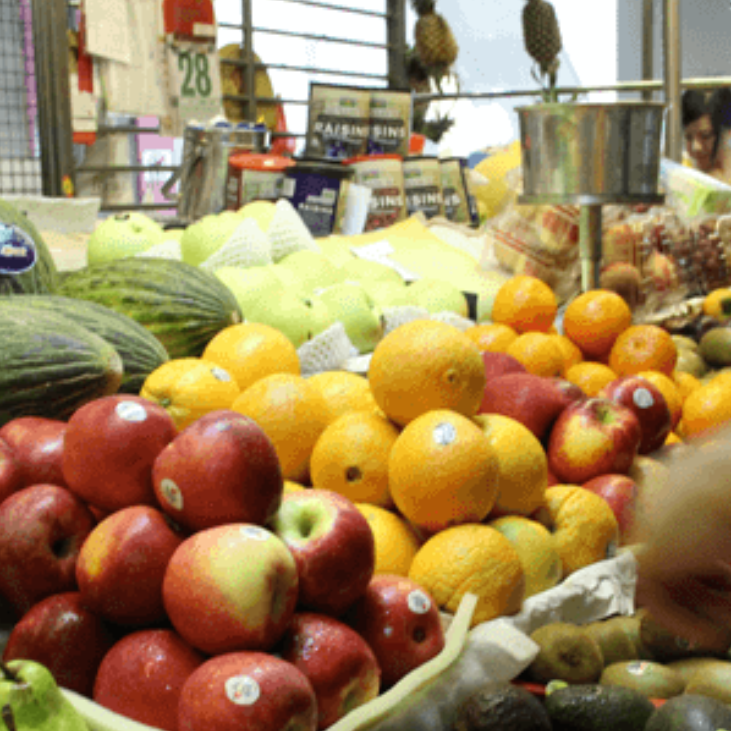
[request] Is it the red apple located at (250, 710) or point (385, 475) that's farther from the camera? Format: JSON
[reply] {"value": "point (385, 475)"}
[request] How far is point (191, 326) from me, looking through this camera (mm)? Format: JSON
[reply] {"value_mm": 1564}
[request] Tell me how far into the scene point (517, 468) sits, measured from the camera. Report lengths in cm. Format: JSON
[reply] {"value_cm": 133.4}
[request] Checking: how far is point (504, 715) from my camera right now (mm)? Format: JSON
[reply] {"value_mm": 1011}
